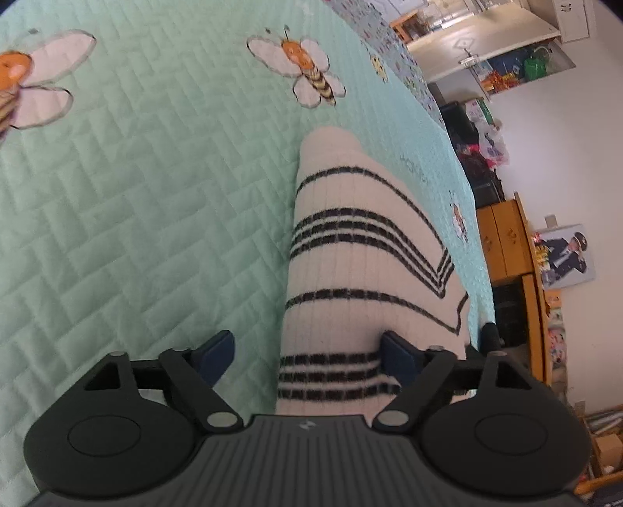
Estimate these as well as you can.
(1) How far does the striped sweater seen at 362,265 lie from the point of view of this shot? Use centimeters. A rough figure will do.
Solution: 15 cm.
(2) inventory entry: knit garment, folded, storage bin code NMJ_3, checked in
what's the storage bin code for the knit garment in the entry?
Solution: the storage bin code is NMJ_3.
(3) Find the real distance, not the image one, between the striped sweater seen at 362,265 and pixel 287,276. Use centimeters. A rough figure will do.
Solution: 5 cm.
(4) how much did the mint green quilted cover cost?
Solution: i can't tell the price of the cover from a photo.
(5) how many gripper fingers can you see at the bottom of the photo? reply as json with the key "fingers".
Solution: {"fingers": 2}
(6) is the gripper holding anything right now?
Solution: its jaws are open by a folded white cloth with black stripes, but it doesn't clearly have a grip on it.
